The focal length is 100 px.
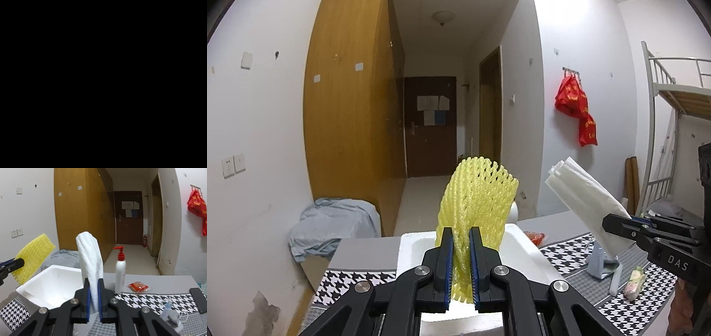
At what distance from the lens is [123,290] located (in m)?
0.436

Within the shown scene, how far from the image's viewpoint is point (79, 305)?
7.0 cm

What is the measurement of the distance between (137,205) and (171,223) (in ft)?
7.853

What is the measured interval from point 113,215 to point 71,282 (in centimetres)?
332.5

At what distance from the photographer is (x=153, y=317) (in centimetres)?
5.2

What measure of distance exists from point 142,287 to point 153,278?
14.7cm

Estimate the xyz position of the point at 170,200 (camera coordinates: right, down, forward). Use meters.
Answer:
(1.086, -0.819, 1.231)

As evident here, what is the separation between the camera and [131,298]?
0.384 m

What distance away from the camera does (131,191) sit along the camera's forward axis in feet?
10.623

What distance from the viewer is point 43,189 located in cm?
113.0

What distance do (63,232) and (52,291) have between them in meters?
1.430

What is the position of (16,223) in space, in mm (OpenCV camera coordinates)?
(-987, -347, 842)

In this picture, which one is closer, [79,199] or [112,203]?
[79,199]

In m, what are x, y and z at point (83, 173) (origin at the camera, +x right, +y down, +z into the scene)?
(-0.263, -1.171, 1.167)

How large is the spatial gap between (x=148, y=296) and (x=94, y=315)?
0.245 meters

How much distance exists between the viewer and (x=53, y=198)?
139.0 centimetres

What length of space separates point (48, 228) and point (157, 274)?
2139mm

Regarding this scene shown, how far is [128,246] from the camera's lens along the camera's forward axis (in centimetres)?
374.0

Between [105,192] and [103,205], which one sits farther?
[105,192]

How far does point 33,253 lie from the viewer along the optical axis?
16.5cm

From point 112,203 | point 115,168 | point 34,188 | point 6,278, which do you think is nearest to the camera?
point 6,278

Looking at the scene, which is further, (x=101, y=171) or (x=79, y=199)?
(x=101, y=171)

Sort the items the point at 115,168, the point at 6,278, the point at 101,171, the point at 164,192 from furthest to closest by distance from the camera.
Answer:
1. the point at 115,168
2. the point at 101,171
3. the point at 164,192
4. the point at 6,278
